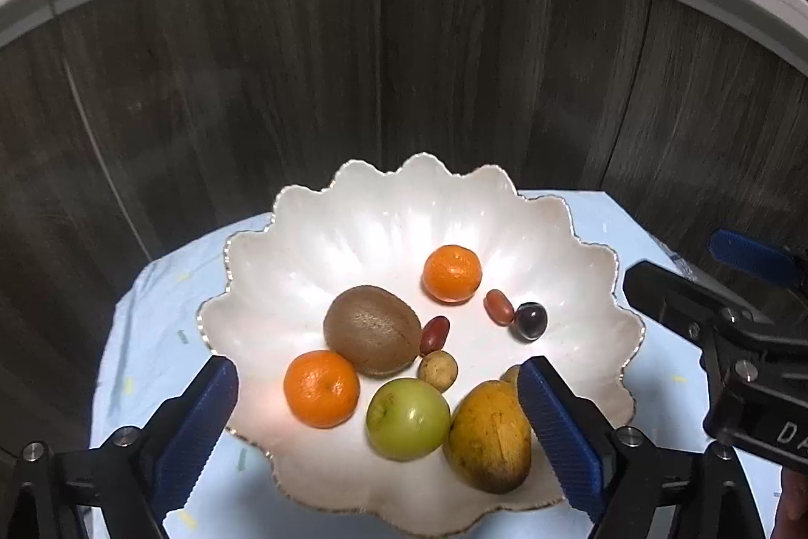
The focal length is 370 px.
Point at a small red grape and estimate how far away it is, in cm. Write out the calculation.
Position in the image: (499, 306)
Endpoints: (487, 292), (510, 324)
Span in pixels = sqrt((510 - 487)**2 + (324 - 292)**2) = 39 px
Actual span ~ 3.0 cm
Distance = focal length * actual span / span in pixels = 370 * 3.0 / 39 = 28.5 cm
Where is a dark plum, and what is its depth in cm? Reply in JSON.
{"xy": [531, 321], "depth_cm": 24.6}
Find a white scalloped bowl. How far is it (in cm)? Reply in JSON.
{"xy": [321, 233], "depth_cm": 29.8}
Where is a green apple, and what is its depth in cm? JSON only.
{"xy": [408, 418], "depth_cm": 18.4}
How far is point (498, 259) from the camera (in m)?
0.307
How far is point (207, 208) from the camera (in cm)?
44.5
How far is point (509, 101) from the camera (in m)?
0.449
